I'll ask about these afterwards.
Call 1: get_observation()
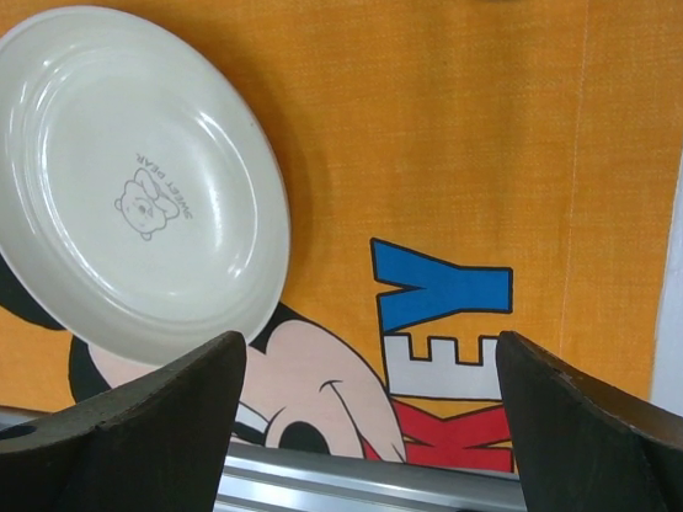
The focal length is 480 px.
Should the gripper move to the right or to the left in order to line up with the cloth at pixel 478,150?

Right

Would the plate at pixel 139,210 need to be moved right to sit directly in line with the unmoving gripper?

Yep

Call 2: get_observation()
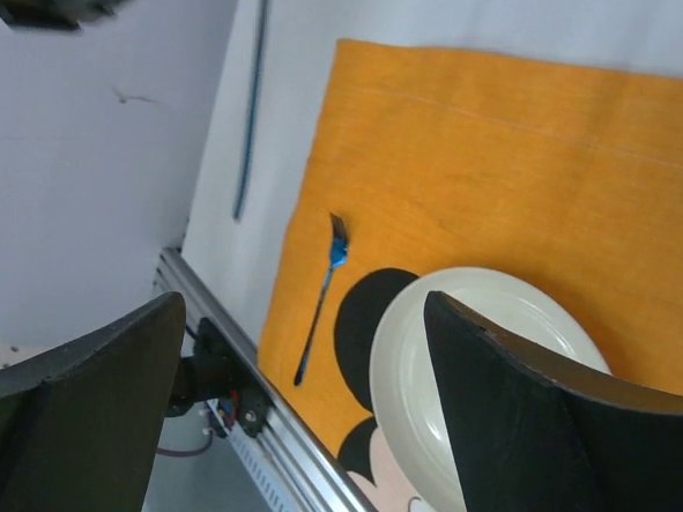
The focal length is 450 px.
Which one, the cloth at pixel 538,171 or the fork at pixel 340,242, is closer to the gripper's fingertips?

The cloth

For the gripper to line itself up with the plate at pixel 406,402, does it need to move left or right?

Right

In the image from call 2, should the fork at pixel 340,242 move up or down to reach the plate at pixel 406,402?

Down

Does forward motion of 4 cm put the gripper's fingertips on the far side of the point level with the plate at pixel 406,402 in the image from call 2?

Nope

